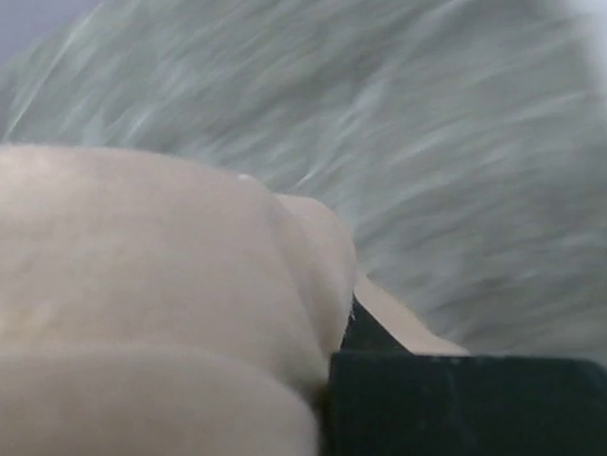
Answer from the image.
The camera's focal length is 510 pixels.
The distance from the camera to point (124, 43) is 0.528 m.
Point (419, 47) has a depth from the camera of 0.349 m.
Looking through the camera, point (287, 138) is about 0.375 m away.
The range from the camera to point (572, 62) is 0.291 m.
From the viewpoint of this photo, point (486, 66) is 0.318 m away.
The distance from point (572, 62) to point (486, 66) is 0.051 m.
